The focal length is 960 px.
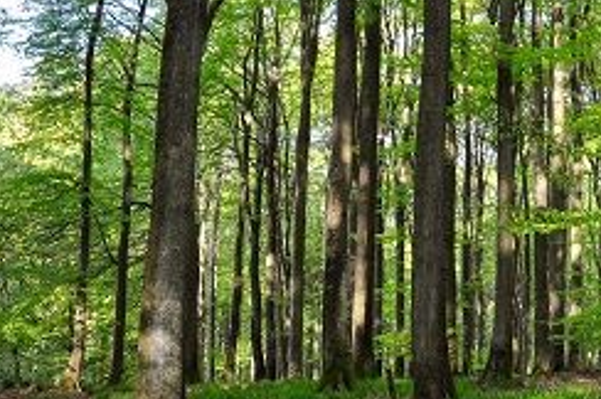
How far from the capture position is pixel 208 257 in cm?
4137

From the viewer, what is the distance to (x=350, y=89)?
52.0 ft

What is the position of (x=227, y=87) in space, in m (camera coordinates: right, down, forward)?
(-1.92, -3.07, 26.63)

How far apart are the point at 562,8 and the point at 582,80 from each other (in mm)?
6569

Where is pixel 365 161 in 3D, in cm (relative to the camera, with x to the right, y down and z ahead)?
(116, -67, 1682)

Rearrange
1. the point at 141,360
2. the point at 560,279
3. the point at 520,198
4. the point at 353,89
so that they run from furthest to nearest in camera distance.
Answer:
the point at 520,198, the point at 560,279, the point at 353,89, the point at 141,360

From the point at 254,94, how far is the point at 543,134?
11.9 metres

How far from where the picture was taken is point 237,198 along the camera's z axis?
125 ft

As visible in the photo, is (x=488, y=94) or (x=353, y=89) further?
(x=488, y=94)

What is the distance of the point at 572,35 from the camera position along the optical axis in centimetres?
1803

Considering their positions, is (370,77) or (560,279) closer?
(370,77)

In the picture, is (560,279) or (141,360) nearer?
(141,360)

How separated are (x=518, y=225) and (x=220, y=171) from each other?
20.4 meters

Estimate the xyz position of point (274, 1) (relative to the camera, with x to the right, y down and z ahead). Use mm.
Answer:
(-700, -5624, 27352)

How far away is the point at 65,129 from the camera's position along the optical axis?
28.4 metres

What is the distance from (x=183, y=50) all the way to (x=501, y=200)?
8.17 metres

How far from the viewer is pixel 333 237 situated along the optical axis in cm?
1609

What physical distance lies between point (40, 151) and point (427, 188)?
72.0 ft

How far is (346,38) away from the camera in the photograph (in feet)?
50.8

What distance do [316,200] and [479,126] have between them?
63.1 feet

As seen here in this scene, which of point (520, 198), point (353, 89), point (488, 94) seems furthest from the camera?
point (520, 198)

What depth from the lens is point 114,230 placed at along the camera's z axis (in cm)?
3160

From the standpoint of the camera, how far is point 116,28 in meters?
25.7
